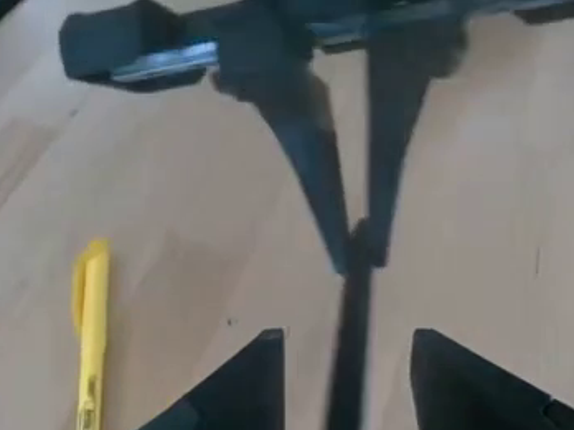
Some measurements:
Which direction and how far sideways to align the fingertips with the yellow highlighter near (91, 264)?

Left 4.6 inches

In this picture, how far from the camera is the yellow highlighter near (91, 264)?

10.8 inches

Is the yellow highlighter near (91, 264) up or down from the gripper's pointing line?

Down

